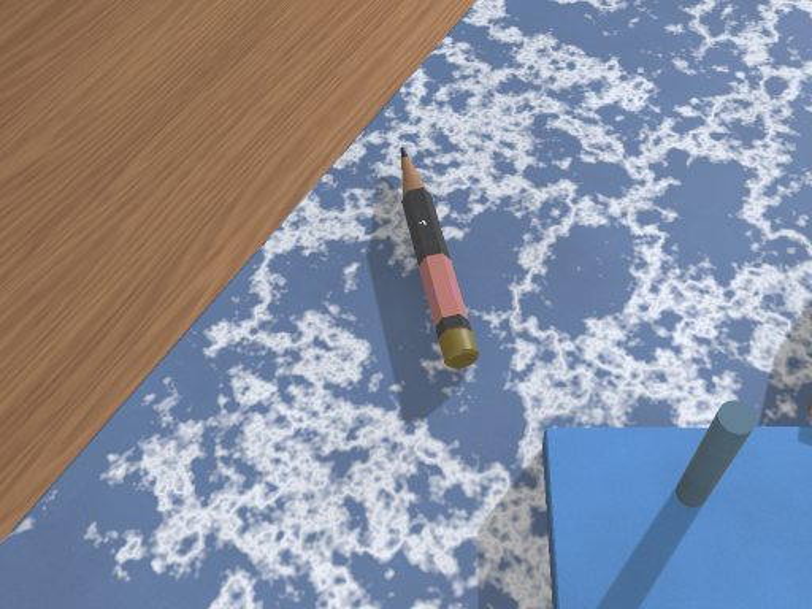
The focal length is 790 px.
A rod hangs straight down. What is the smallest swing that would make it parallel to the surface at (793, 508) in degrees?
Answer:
90 degrees
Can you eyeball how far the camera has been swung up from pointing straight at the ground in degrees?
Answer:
34 degrees
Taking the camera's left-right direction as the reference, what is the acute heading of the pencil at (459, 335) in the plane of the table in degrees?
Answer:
78 degrees
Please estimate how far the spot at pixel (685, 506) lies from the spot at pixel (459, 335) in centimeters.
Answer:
8 centimetres
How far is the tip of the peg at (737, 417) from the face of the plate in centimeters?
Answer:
4 centimetres
